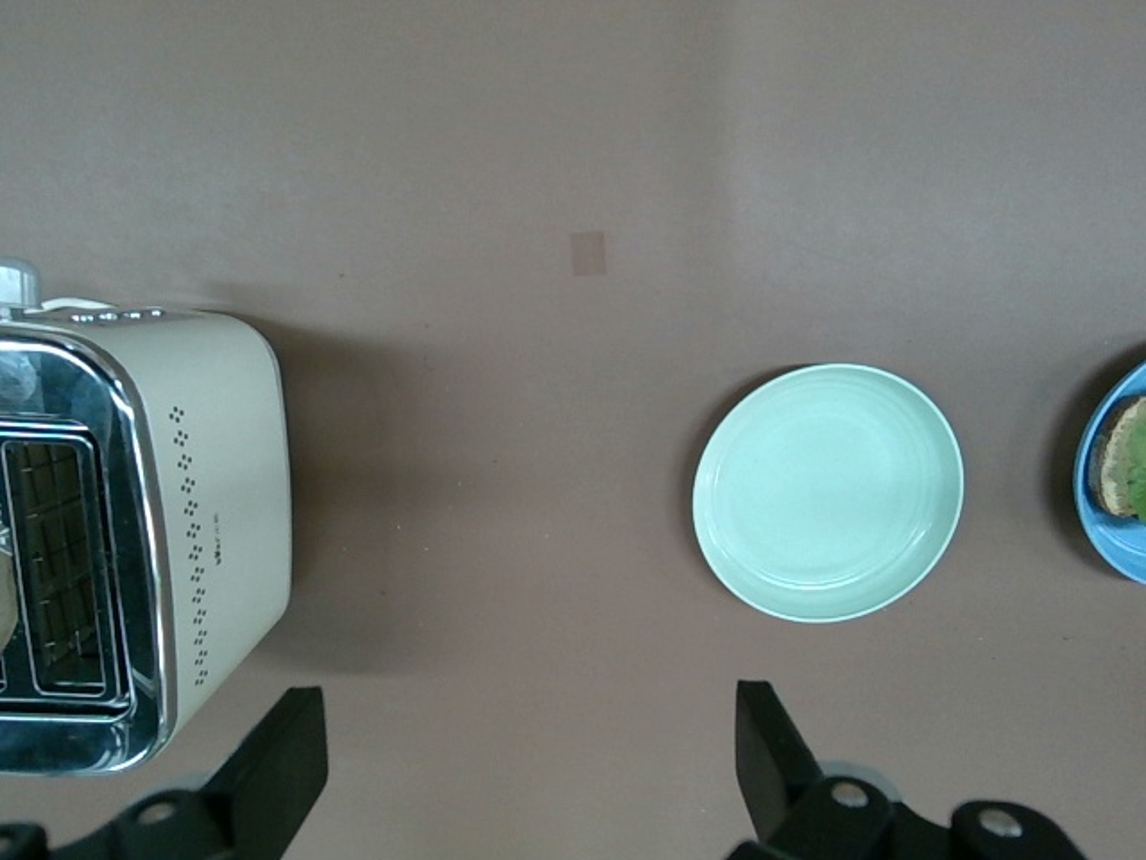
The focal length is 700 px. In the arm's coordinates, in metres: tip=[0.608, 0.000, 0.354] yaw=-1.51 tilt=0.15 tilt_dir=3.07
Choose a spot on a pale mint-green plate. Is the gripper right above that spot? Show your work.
Pale mint-green plate: at (829, 479)
Going straight down, the gripper lands at: (573, 406)
Gap right in the picture ≈ 0.192 m
Gap up in the picture ≈ -0.058 m
Picture right, in the arm's axes = (cos(yaw), sin(yaw)) = (cos(-1.51), sin(-1.51)) = (0.061, -0.998)
Picture up, in the arm's axes = (-sin(yaw), cos(yaw)) = (0.998, 0.061)
Move = gap right × picture right + gap up × picture up = 0.192 × (0.061, -0.998) + (-0.058) × (0.998, 0.061) = (-0.046, -0.195) m
Goal = tip + move = (0.608, 0.000) + (-0.046, -0.195) = (0.562, -0.195) m
Distance to move = √((-0.046)² + (-0.195)²) = 0.200 m
Lined up (within 0.02 m)? 0.200 ≥ 0.02, so no
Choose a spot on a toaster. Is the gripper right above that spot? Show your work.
Toaster: at (145, 500)
Going straight down, the gripper lands at: (573, 406)
Gap right in the picture ≈ -0.211 m
Gap up in the picture ≈ -0.008 m
Picture right, in the arm's axes = (cos(yaw), sin(yaw)) = (cos(-1.51), sin(-1.51)) = (0.061, -0.998)
Picture up, in the arm's axes = (-sin(yaw), cos(yaw)) = (0.998, 0.061)
Move = gap right × picture right + gap up × picture up = -0.211 × (0.061, -0.998) + (-0.008) × (0.998, 0.061) = (-0.021, 0.210) m
Goal = tip + move = (0.608, 0.000) + (-0.021, 0.210) = (0.587, 0.210) m
Distance to move = √((-0.021)² + 0.210²) = 0.211 m
Lined up (within 0.02 m)? 0.211 ≥ 0.02, so no
